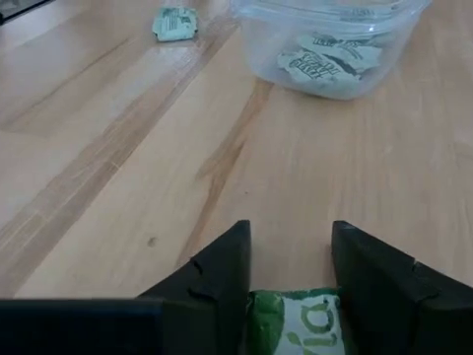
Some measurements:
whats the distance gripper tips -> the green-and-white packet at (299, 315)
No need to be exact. 3 cm.
